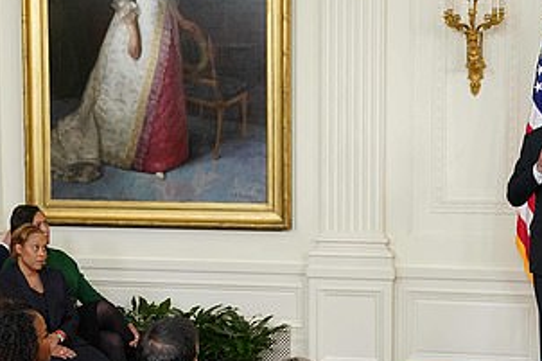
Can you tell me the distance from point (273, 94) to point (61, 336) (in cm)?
242

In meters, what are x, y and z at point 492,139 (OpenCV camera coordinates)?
(1.41, -0.26, 8.51)

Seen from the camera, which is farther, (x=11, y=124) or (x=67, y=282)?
(x=11, y=124)

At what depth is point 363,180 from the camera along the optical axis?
344 inches

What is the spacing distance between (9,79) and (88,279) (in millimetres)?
1511

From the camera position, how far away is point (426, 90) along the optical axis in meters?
8.61

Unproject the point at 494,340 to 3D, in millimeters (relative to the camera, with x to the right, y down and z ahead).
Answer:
(1436, 1027, 8540)

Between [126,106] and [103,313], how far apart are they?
5.71ft

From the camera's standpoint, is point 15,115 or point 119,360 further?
point 15,115

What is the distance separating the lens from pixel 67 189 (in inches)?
364

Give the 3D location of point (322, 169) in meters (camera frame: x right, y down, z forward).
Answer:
(0.34, -0.07, 8.83)

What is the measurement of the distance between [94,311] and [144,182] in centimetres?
141

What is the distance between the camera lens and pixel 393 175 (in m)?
8.71

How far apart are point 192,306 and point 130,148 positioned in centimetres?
117

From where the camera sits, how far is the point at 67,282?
314 inches

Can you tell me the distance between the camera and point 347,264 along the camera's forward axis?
872 cm

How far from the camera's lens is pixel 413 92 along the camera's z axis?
340 inches

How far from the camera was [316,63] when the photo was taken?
28.9 ft

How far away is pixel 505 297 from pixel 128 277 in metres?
2.57

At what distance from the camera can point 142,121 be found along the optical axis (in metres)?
9.09
